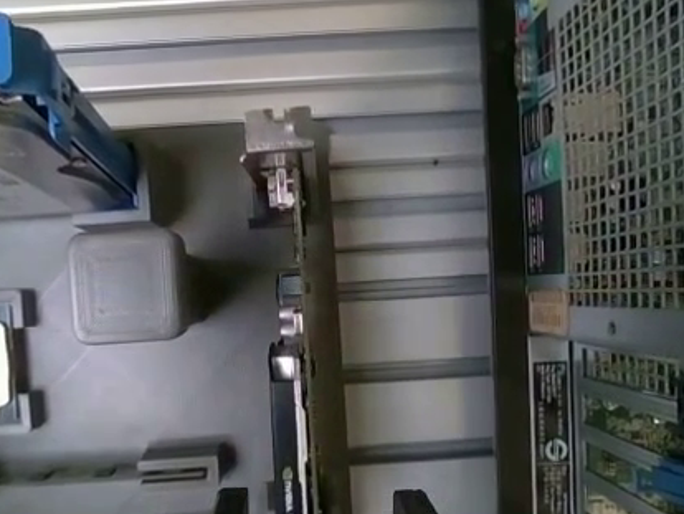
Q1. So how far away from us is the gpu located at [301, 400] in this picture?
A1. The range from the camera to the gpu located at [301, 400] is 9.0 in.

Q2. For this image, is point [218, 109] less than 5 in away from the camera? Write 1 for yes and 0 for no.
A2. 0

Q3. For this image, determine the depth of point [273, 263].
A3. The distance between the lens and point [273, 263] is 11.9 in.

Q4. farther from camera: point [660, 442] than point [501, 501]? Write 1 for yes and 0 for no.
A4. 0

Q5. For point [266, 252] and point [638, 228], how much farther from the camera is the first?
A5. Taking point [638, 228] as the reference, point [266, 252] is farther away by 3.5 in.

